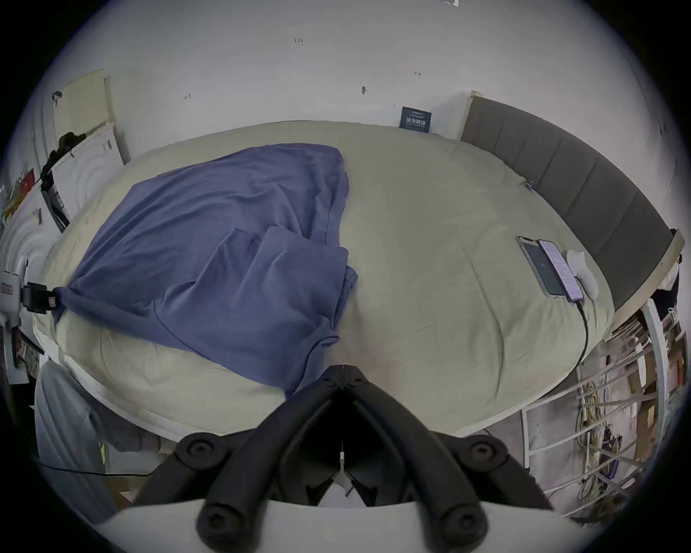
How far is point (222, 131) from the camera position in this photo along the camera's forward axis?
0.772 metres

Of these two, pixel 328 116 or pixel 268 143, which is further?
pixel 328 116

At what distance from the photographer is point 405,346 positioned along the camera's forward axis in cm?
18.8

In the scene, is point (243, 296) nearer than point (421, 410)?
No

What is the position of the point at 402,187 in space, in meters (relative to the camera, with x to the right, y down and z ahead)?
(0.112, -0.176, 0.366)

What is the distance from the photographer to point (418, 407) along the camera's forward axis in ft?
0.502

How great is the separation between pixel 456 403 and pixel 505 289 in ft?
0.590

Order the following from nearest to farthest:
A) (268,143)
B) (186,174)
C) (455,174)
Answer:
(186,174), (455,174), (268,143)

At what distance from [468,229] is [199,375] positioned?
0.428 metres

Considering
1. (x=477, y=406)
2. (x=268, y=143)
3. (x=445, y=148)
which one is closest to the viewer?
(x=477, y=406)

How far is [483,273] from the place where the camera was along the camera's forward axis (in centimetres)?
25.0

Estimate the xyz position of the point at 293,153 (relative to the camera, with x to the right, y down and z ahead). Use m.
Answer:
(-0.111, -0.262, 0.378)

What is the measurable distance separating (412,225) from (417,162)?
293 mm

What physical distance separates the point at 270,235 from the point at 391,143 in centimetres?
57.3

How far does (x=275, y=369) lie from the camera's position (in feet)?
0.493

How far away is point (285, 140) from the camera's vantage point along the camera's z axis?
527mm

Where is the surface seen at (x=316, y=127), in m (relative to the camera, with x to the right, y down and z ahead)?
(-0.119, -0.609, 0.690)

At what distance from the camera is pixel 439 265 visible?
252 mm

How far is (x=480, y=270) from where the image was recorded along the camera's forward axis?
0.252 meters

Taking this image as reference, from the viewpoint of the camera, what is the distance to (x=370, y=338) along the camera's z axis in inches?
7.52

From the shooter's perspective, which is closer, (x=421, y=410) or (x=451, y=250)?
(x=421, y=410)

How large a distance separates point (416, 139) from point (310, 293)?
0.791 metres

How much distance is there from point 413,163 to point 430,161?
0.073m
